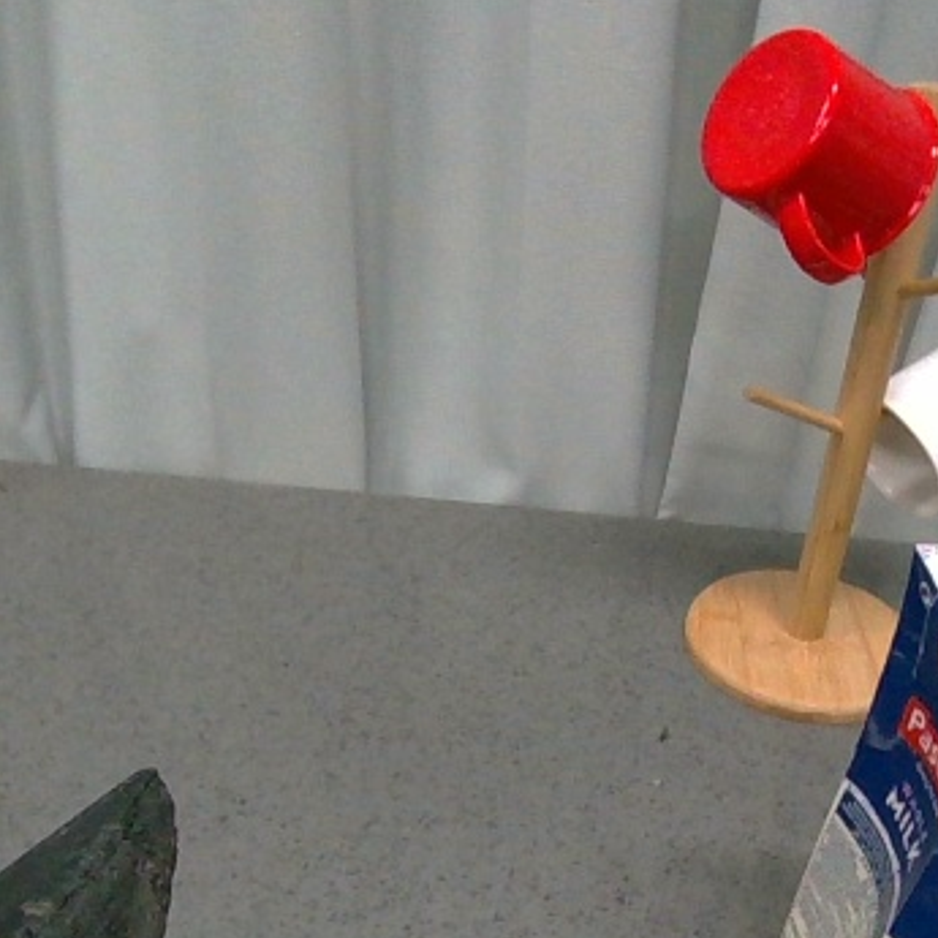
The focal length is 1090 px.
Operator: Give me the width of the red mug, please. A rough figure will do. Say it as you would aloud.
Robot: nine centimetres
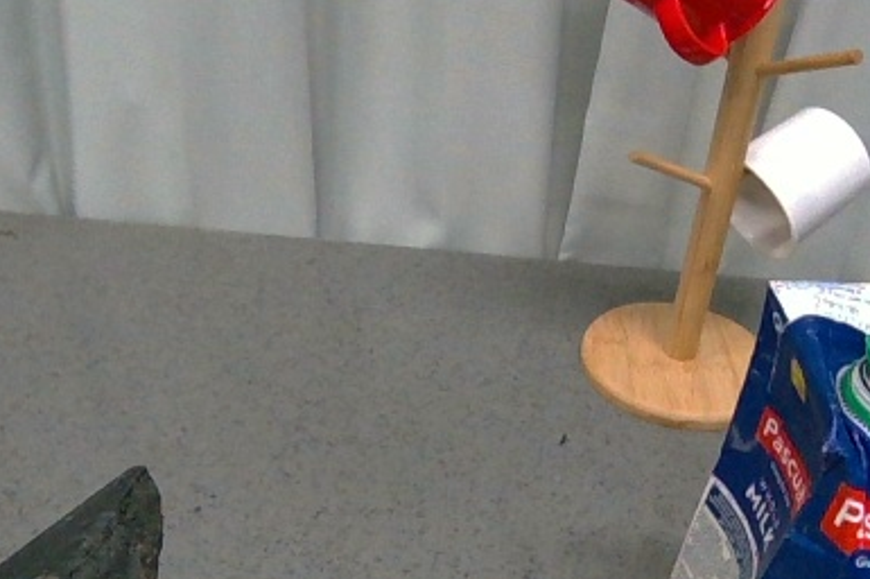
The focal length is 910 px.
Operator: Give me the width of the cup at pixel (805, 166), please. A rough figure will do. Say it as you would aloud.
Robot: six centimetres
